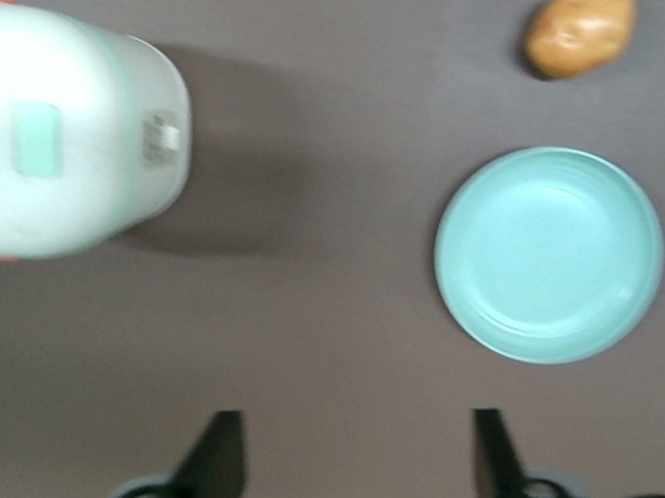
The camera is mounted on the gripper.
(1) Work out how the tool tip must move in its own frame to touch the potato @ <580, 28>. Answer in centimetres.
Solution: 14.9 centimetres right / 16.2 centimetres up / 32.6 centimetres forward.
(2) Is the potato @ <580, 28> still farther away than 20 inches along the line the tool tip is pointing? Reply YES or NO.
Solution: NO.
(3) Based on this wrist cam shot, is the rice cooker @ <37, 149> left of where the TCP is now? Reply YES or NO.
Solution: YES.
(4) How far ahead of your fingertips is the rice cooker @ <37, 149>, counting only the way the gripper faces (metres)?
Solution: 0.206 metres.
